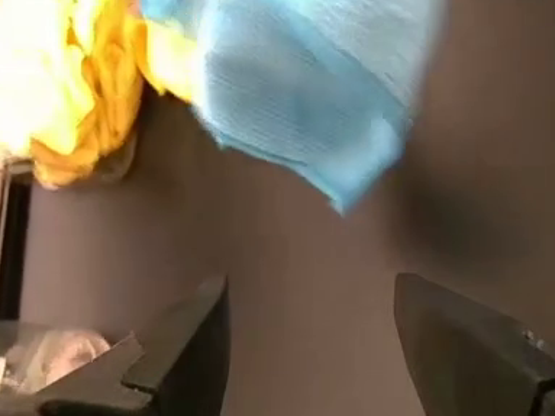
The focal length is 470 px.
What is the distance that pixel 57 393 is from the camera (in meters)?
0.059

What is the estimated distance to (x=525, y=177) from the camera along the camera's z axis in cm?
31.5

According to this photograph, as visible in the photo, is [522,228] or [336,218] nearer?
[522,228]

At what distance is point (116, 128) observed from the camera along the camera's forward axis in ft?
1.558

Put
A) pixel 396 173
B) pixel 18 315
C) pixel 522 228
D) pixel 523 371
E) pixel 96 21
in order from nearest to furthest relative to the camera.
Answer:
1. pixel 523 371
2. pixel 522 228
3. pixel 396 173
4. pixel 96 21
5. pixel 18 315

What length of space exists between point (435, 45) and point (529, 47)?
0.067m

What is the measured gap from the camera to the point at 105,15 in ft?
1.499

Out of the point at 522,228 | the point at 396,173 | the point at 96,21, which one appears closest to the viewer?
the point at 522,228

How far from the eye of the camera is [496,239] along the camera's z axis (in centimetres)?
31.1

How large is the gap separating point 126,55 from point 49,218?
20.2 cm

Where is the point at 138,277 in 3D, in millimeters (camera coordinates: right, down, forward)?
(-132, 66, 443)

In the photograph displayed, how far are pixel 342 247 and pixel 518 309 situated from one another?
0.125 metres

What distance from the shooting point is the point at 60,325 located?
18.59 inches

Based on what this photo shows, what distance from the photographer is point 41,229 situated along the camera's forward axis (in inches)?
20.85

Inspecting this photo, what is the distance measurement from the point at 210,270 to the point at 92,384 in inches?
13.82

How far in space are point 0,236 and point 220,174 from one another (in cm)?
29.4

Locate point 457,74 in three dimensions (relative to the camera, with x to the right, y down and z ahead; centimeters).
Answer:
(13.6, -10.1, 36.0)

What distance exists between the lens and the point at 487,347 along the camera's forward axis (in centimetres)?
6.9

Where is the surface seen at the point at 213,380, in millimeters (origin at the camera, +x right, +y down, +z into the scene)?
(-12, 33, 88)

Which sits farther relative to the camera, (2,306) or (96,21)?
(2,306)

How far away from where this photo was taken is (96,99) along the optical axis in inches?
17.99

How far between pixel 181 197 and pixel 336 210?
0.519 feet

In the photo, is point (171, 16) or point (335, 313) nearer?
point (335, 313)
